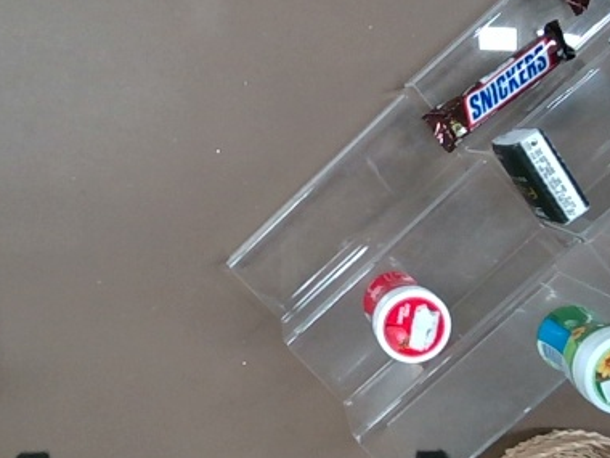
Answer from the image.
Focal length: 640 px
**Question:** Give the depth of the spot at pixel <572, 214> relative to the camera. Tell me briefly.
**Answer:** From where the picture was taken, the spot at pixel <572, 214> is about 45.6cm away.

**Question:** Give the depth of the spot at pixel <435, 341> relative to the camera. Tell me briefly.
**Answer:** From where the picture was taken, the spot at pixel <435, 341> is about 41.5cm away.

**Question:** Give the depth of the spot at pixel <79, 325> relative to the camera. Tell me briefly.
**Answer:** From where the picture was taken, the spot at pixel <79, 325> is about 60.6cm away.

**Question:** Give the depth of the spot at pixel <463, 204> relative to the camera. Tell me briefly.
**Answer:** From where the picture was taken, the spot at pixel <463, 204> is about 59.6cm away.

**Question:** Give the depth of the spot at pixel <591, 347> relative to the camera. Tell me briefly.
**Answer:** From where the picture was taken, the spot at pixel <591, 347> is about 38.7cm away.

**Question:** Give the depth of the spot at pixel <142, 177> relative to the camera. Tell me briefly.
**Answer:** From where the picture was taken, the spot at pixel <142, 177> is about 58.9cm away.

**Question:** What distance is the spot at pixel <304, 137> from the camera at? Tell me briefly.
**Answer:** From the viewpoint of this photo, the spot at pixel <304, 137> is 58.9cm away.

